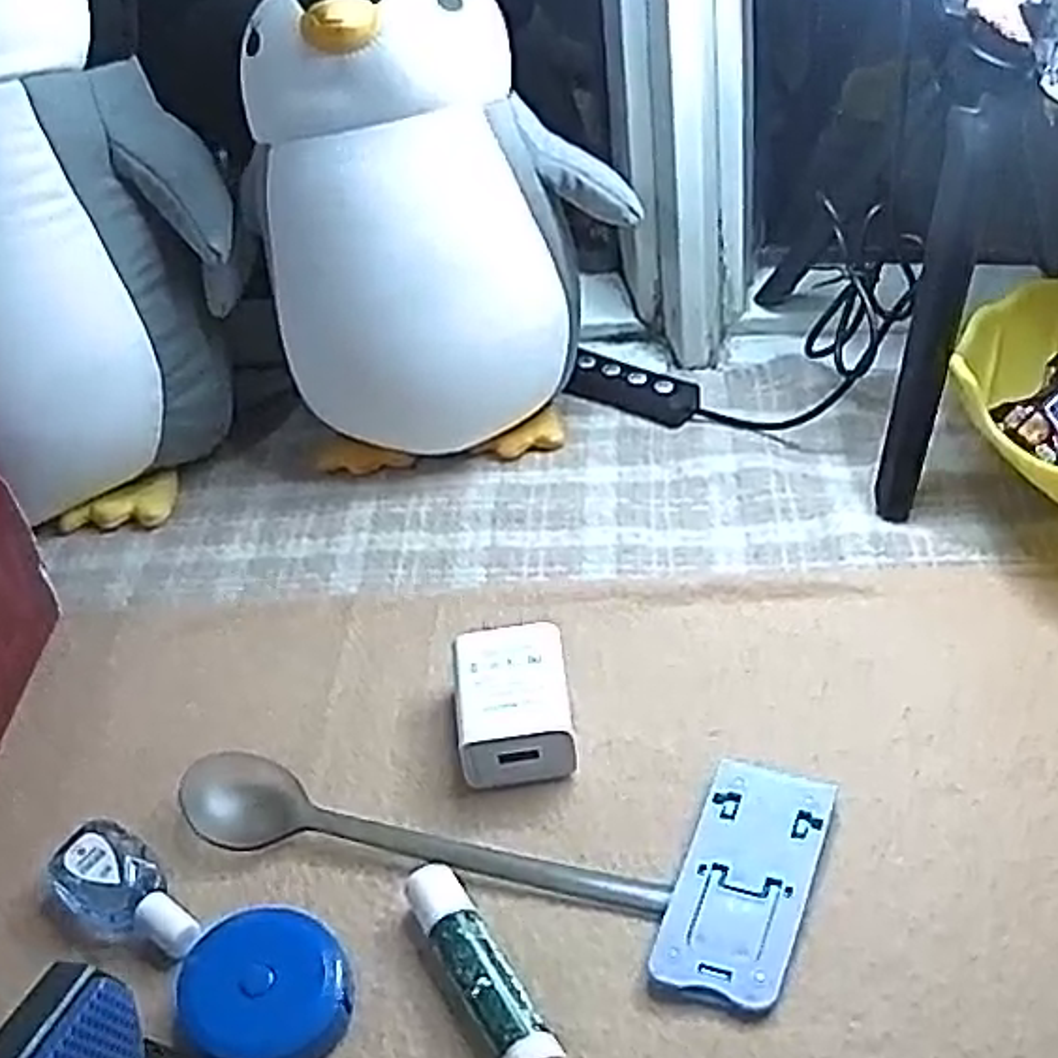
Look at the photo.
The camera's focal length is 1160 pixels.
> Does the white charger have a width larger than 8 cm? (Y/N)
N
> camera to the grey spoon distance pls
~34.8 cm
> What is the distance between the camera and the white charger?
~36.5 cm
